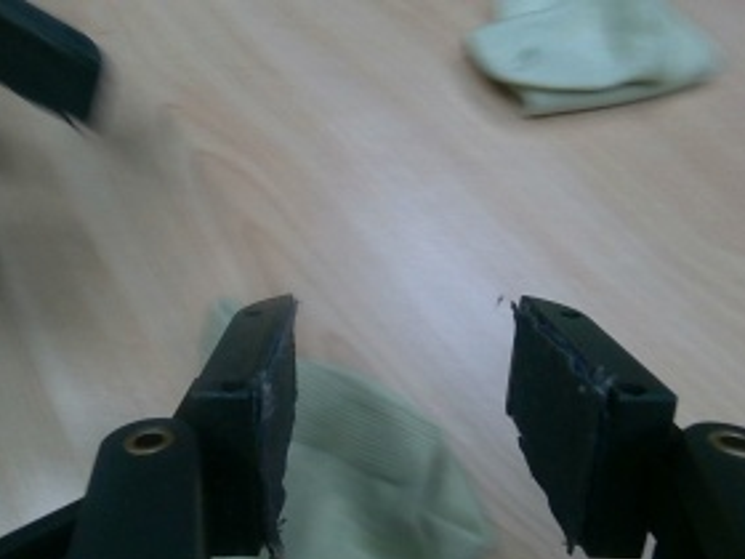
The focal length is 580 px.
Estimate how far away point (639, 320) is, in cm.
18.1
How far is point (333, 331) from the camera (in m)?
0.178
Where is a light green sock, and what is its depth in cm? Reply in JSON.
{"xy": [586, 54], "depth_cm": 22.1}
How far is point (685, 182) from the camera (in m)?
0.207
